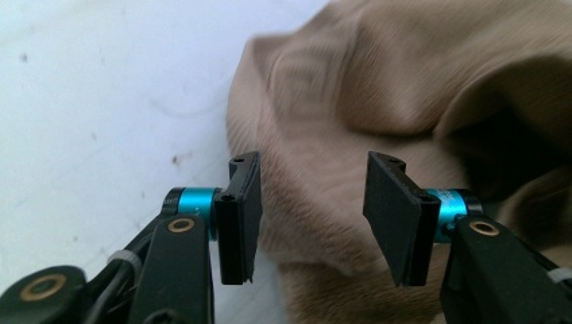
Q: What distance is the spot at (198, 212) from the camera at? Tell me briefly.
A: About 8.0 cm.
Q: The spot at (212, 91) and the spot at (329, 294): which of them is farther from the lens? Tell me briefly.
A: The spot at (212, 91), by depth.
Q: Determine the additional camera distance of the spot at (47, 46) over the spot at (418, 150). Tell me briefly.
A: About 4.5 cm further away.
